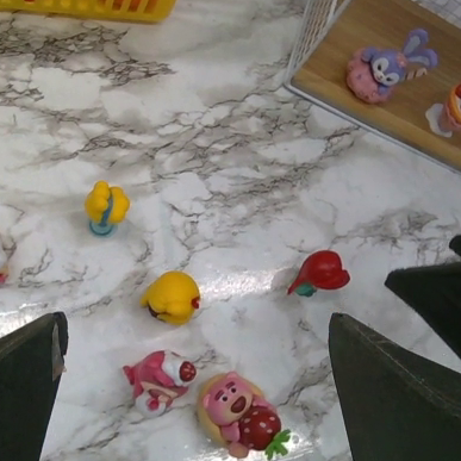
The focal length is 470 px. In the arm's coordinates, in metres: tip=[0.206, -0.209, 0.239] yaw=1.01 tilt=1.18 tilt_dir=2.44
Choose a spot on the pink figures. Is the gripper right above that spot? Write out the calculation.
Pink figures: pixel (156, 382)
Going straight down, the gripper lands at: (113, 369)
Error right in the image ≈ 0.024 m
Error up in the image ≈ -0.012 m
Image right, in the arm's axes = (cos(yaw), sin(yaw)) = (cos(1.01), sin(1.01)) = (0.532, 0.847)
Image up, in the arm's axes = (-sin(yaw), cos(yaw)) = (-0.847, 0.532)
Move = error right * image right + error up * image up = 0.024 * (0.532, 0.847) + (-0.012) * (-0.847, 0.532) = (0.023, 0.014) m
Target = tip + move = (0.206, -0.209) + (0.023, 0.014) = (0.229, -0.195) m
Distance to move = sqrt(0.023^2 + 0.014^2) = 0.027 m
Lined up (within 0.02 m)? 0.027 >= 0.02, so no
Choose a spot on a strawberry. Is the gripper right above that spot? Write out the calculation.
Strawberry: pixel (243, 412)
Going straight down, the gripper lands at: (113, 369)
Error right in the image ≈ 0.092 m
Error up in the image ≈ -0.031 m
Image right, in the arm's axes = (cos(yaw), sin(yaw)) = (cos(1.01), sin(1.01)) = (0.532, 0.847)
Image up, in the arm's axes = (-sin(yaw), cos(yaw)) = (-0.847, 0.532)
Move = error right * image right + error up * image up = 0.092 * (0.532, 0.847) + (-0.031) * (-0.847, 0.532) = (0.075, 0.061) m
Target = tip + move = (0.206, -0.209) + (0.075, 0.061) = (0.281, -0.148) m
Distance to move = sqrt(0.075^2 + 0.061^2) = 0.097 m
Lined up (within 0.02 m)? 0.097 >= 0.02, so no
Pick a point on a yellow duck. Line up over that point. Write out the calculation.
Yellow duck: pixel (172, 297)
Going straight down, the gripper lands at: (113, 369)
Error right in the image ≈ 0.032 m
Error up in the image ≈ 0.047 m
Image right, in the arm's axes = (cos(yaw), sin(yaw)) = (cos(1.01), sin(1.01)) = (0.532, 0.847)
Image up, in the arm's axes = (-sin(yaw), cos(yaw)) = (-0.847, 0.532)
Move = error right * image right + error up * image up = 0.032 * (0.532, 0.847) + 0.047 * (-0.847, 0.532) = (-0.023, 0.052) m
Target = tip + move = (0.206, -0.209) + (-0.023, 0.052) = (0.183, -0.157) m
Distance to move = sqrt((-0.023)^2 + 0.052^2) = 0.057 m
Lined up to begin with (within 0.02 m)? 0.057 >= 0.02, so no
